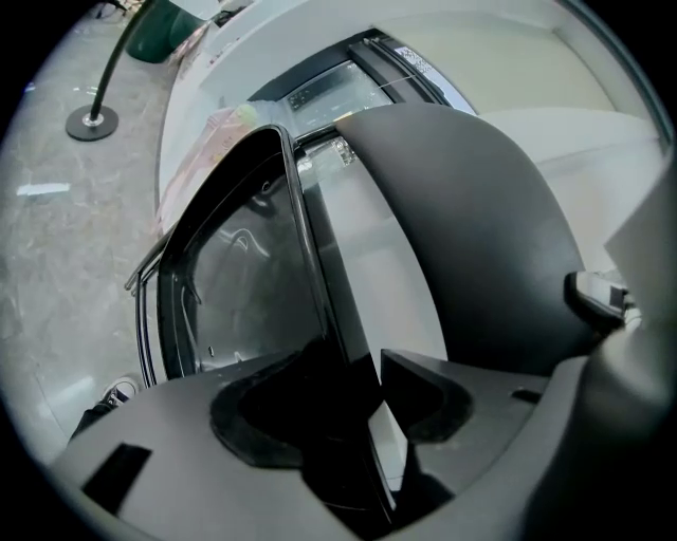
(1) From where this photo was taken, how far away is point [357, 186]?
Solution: The depth is 20.8 cm.
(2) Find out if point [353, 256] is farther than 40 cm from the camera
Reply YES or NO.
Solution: NO
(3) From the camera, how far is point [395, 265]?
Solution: Estimated at 21.5 cm.
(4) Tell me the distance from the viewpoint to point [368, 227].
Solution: Roughly 21.4 cm from the viewpoint.
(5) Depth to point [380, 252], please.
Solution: About 21.7 cm from the camera.
